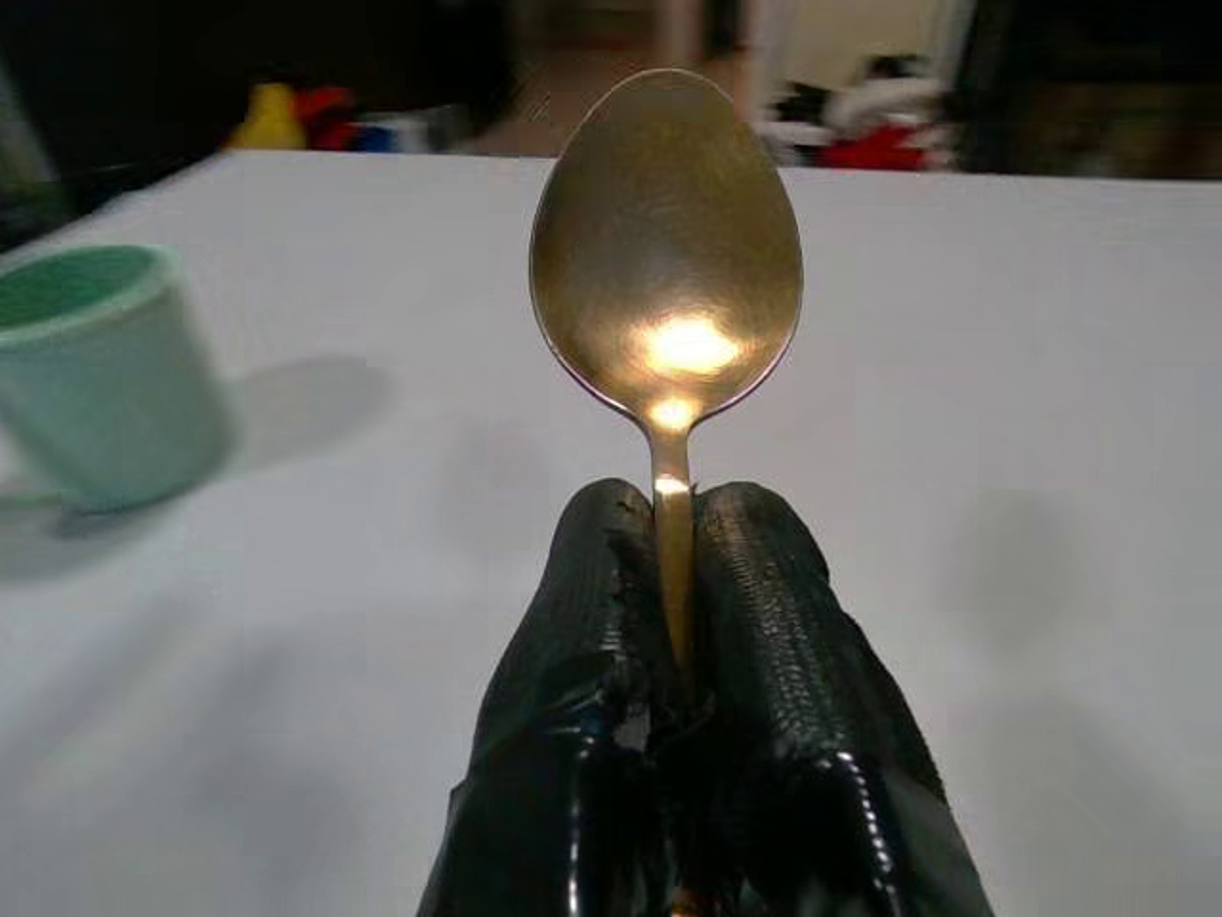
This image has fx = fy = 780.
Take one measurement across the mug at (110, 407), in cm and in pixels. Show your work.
True size ≈ 10.7 cm
Opposite edges: (59, 253), (143, 505)
Apparent size = sqrt((143 - 59)^2 + (505 - 253)^2) = 266 px
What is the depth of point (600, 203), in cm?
12.3
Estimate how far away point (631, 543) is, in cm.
8.3
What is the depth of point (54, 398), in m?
0.258
